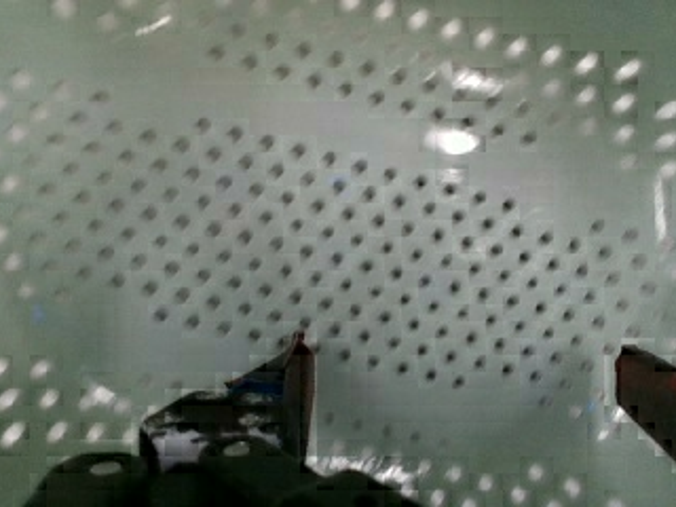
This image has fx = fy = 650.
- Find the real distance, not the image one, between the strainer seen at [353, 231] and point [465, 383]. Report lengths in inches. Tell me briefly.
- The Euclidean distance from the strainer seen at [353, 231] to point [465, 383] measures 2.1 inches.
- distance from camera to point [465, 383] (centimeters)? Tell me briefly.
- Point [465, 383] appears at a camera distance of 18.5 centimeters.
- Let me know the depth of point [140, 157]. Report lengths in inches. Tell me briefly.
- The camera is separated from point [140, 157] by 7.1 inches.
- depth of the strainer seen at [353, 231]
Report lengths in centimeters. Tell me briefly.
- The strainer seen at [353, 231] sits 18.3 centimeters from the camera.
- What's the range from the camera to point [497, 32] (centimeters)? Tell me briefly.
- From the viewpoint of this photo, point [497, 32] is 18.3 centimeters away.
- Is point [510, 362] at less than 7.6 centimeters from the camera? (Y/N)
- N
